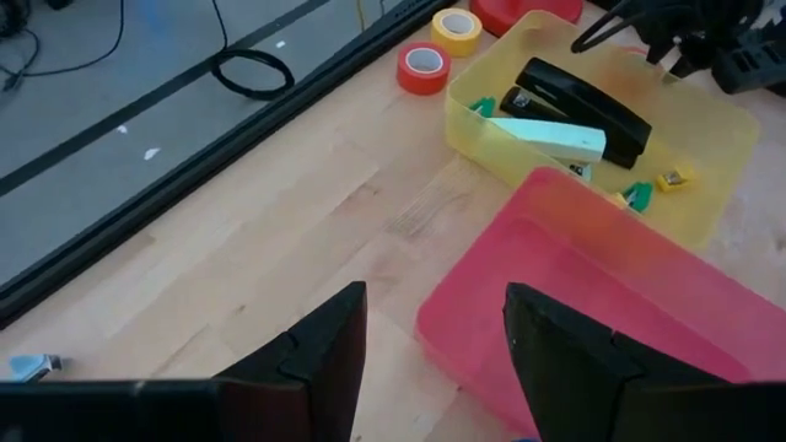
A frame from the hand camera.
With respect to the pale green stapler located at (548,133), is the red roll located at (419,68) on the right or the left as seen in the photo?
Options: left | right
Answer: left
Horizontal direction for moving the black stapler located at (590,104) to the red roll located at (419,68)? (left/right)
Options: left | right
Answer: left
